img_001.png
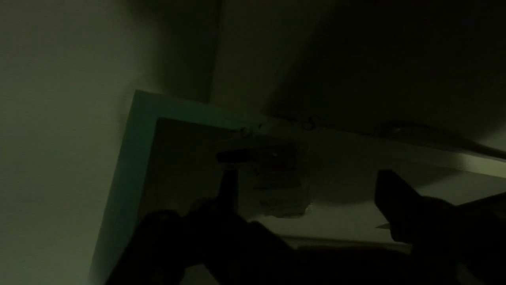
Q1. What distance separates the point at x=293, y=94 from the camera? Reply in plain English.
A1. The camera is separated from the point at x=293, y=94 by 0.142 m.

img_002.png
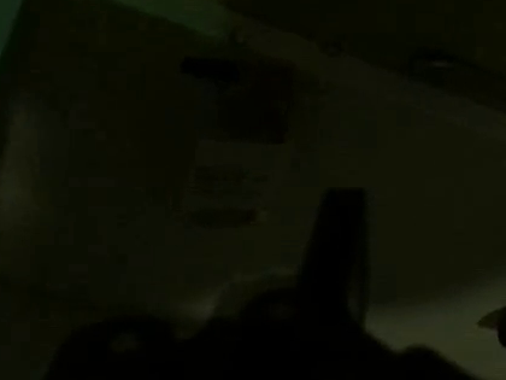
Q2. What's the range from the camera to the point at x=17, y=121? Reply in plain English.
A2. The point at x=17, y=121 is at a depth of 0.381 m.

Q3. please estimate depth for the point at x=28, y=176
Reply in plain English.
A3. The depth of the point at x=28, y=176 is 0.435 m.

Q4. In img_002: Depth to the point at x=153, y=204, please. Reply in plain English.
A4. The range from the camera to the point at x=153, y=204 is 0.443 m.

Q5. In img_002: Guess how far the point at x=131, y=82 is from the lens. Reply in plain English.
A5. Seen from the camera, the point at x=131, y=82 lies at a depth of 0.335 m.

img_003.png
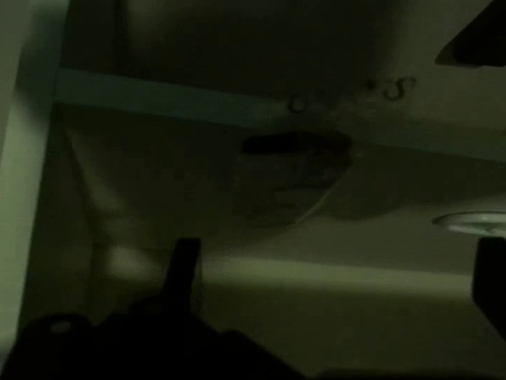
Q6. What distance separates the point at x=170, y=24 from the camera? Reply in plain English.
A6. Relative to the camera, the point at x=170, y=24 sits at a depth of 0.455 m.

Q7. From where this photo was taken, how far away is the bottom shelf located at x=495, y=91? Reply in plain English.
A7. Looking through the camera, the bottom shelf located at x=495, y=91 is about 0.560 m away.

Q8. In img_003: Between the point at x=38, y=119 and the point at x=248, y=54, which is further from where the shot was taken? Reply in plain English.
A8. Measured from the camera, the farther of the point at x=248, y=54 and the point at x=38, y=119 is the point at x=248, y=54.

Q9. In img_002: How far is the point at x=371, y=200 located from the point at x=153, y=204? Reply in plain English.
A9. In the real scene, the point at x=371, y=200 and the point at x=153, y=204 are separated by 0.108 m, point to point.

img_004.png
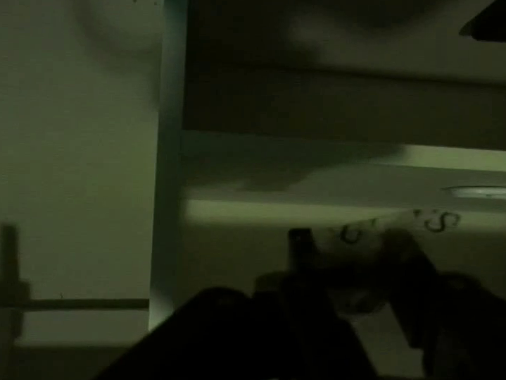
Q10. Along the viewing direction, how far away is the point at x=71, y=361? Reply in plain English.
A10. Relative to the camera, the point at x=71, y=361 sits at a depth of 0.613 m.

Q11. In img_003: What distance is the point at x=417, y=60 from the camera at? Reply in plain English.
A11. Relative to the camera, the point at x=417, y=60 sits at a depth of 0.505 m.

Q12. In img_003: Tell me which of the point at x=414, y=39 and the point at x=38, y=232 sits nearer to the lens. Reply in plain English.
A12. In the depth comparison of the point at x=414, y=39 and the point at x=38, y=232, the closer one is the point at x=38, y=232.

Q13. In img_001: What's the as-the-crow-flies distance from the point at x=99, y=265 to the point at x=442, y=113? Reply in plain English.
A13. A straight line from the point at x=99, y=265 to the point at x=442, y=113 would be 0.175 m long.

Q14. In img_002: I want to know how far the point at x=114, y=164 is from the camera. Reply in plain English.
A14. From the lens, the point at x=114, y=164 is about 0.405 m away.

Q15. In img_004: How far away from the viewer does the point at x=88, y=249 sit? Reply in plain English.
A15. From the lens, the point at x=88, y=249 is about 0.630 m away.

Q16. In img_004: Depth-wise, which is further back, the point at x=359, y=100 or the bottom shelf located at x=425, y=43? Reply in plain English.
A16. Ranking the point at x=359, y=100 and the bottom shelf located at x=425, y=43 by depth, the farther comes out as the point at x=359, y=100.

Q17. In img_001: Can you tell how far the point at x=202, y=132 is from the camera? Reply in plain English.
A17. Seen from the camera, the point at x=202, y=132 lies at a depth of 0.151 m.

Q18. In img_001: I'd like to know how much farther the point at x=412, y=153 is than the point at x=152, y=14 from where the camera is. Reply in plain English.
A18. The distance from the camera to the point at x=412, y=153 exceeds that to the point at x=152, y=14 by 0.082 m.

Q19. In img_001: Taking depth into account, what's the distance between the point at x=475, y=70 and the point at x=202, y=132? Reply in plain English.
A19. distance from the point at x=475, y=70 to the point at x=202, y=132 is roughly 0.125 m

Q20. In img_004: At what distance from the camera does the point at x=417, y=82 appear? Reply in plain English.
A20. Looking through the camera, the point at x=417, y=82 is about 0.724 m away.

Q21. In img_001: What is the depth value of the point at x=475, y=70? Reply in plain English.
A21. The point at x=475, y=70 lies at roughly 0.120 m from the camera.

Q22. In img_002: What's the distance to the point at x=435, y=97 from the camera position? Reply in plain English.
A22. The point at x=435, y=97 sits 0.321 m from the camera.

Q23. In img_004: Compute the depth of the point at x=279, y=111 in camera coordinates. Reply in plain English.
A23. The point at x=279, y=111 has a depth from the camera of 0.688 m.

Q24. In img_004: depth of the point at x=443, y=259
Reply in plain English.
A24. The distance between the lens and the point at x=443, y=259 is 0.674 m.

